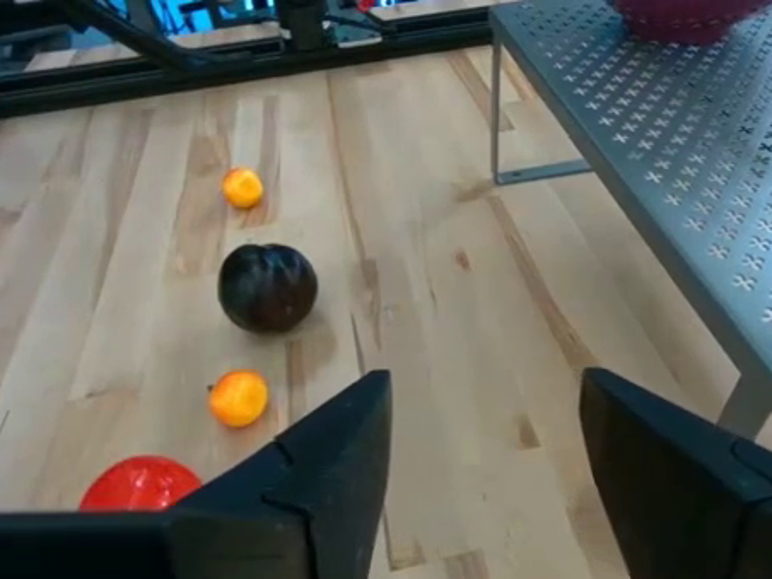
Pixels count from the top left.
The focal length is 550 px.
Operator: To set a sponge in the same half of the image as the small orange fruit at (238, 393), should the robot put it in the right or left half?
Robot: left
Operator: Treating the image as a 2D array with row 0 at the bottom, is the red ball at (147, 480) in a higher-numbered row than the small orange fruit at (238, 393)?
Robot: no
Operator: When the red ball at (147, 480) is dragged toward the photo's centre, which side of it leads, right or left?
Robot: right
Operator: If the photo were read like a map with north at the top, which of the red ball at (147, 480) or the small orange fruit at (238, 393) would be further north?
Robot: the small orange fruit
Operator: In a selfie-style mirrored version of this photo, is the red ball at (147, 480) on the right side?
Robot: yes
